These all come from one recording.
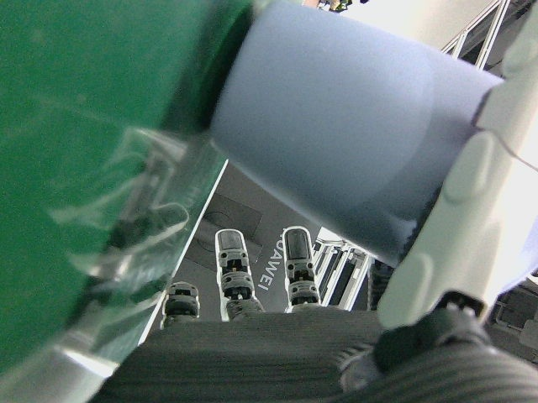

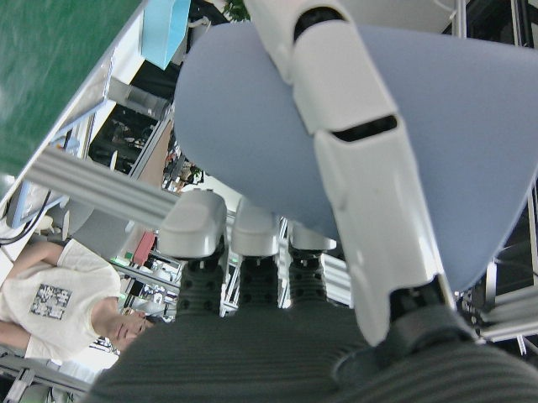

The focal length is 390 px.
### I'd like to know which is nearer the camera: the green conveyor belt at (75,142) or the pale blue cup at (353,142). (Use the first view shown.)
The green conveyor belt

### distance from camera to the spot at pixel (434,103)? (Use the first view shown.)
3.9 inches

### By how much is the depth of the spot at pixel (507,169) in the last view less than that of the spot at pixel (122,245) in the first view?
0.9 inches

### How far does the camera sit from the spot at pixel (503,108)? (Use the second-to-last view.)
3.0 inches

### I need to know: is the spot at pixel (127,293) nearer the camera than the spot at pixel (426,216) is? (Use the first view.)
No

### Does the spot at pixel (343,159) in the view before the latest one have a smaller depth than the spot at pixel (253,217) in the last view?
Yes

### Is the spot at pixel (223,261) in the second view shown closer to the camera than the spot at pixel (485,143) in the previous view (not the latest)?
No

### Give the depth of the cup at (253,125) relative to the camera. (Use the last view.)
4.2 inches

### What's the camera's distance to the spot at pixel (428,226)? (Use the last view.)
2.8 inches

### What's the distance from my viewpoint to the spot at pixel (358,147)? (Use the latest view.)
2.9 inches

